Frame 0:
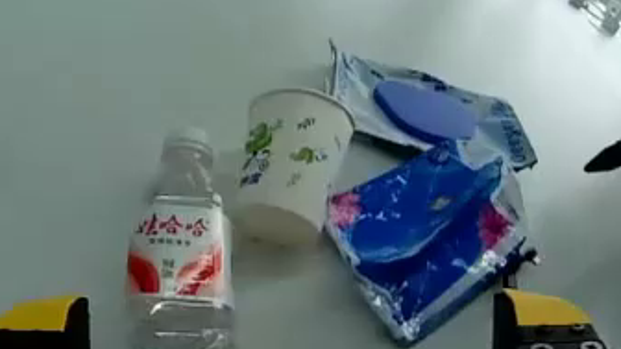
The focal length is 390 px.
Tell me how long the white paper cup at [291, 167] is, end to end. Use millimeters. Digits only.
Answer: 95
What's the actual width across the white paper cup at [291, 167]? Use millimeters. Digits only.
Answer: 55
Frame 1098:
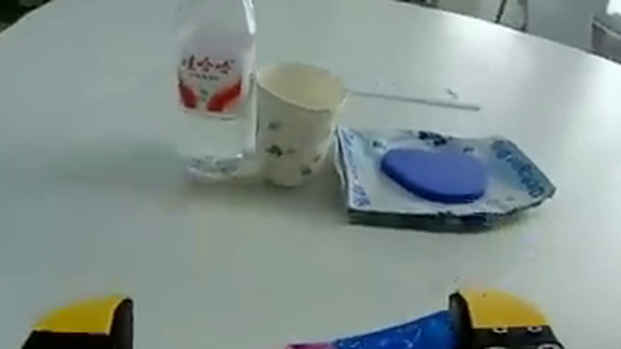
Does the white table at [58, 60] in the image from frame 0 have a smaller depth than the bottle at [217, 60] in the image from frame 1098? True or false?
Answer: false
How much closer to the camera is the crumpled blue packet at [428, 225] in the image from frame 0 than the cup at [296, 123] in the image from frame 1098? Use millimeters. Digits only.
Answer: 38
